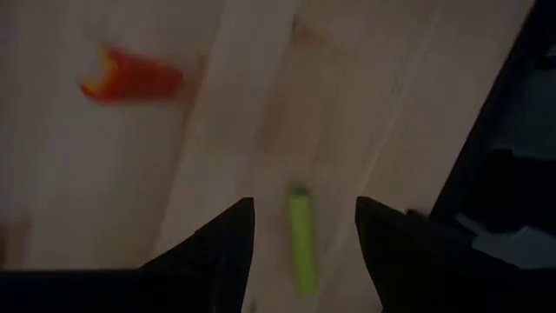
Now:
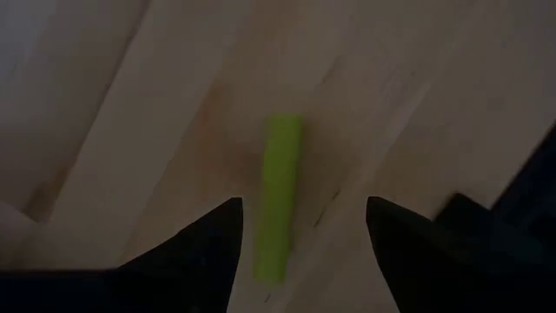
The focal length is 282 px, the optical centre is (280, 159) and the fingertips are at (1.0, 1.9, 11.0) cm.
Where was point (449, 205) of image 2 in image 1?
[406, 217]
